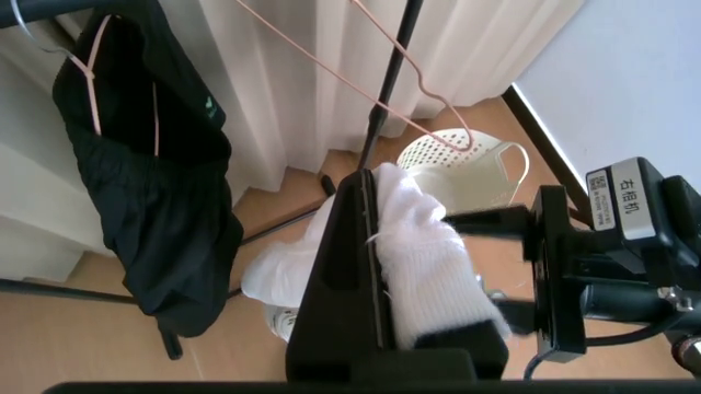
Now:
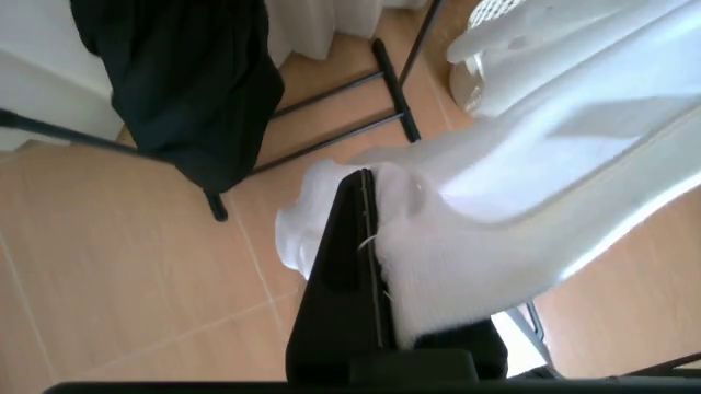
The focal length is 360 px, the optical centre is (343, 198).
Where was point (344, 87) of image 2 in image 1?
[298, 216]
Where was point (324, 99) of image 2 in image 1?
[280, 227]
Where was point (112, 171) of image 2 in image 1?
[60, 313]
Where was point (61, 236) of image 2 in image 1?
out of view
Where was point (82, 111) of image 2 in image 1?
[40, 256]
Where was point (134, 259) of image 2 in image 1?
out of view
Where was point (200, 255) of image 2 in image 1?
out of view
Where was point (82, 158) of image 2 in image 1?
[29, 302]
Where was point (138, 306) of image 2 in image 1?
out of view
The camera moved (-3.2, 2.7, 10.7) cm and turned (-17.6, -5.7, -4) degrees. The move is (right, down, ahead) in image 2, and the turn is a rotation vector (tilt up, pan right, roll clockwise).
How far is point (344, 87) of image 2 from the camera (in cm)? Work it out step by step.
Match in image 1: (298, 216)
Lens distortion: small
Corrected for the turn = (298, 216) rotated by (17.6, 5.7, 4) degrees = (336, 102)
Parallax in y = 102 - 87 = 15 px
Pixels from centre = 102 - 198 = -96 px
Depth = (focal length × move down - pixels from centre × move ahead) / parallax = (360 × 2.7 - (-96) × 10.7) / 15 = (972 - (-1027.2)) / 15 = 1999.2 / 15 = 133.3 cm
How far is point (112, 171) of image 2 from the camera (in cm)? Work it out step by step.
Match in image 1: (60, 313)
Lens distortion: small
Corrected for the turn = (60, 313) rotated by (17.6, 5.7, 4) degrees = (120, 179)
Parallax in x = 120 - 112 = 8 px, too small to triangulate
Depth by eye ≈ 132.1 cm
